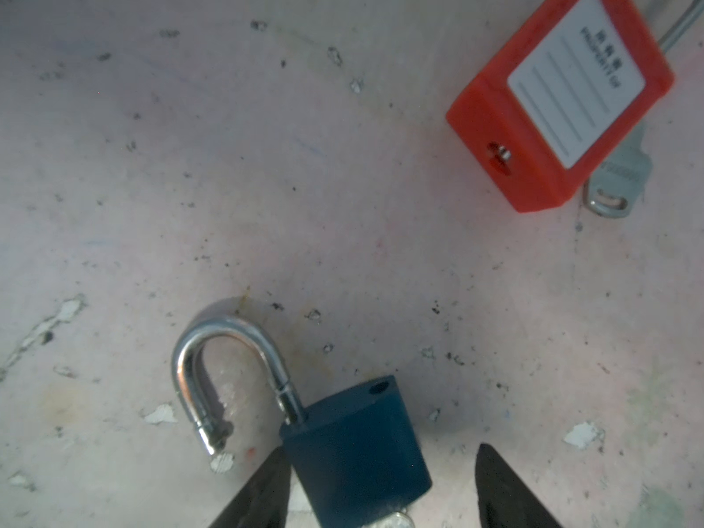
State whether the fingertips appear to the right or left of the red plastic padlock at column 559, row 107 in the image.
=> Left
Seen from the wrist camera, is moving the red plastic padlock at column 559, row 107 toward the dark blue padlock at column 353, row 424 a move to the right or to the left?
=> Left
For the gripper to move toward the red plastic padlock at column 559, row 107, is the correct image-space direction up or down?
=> Up
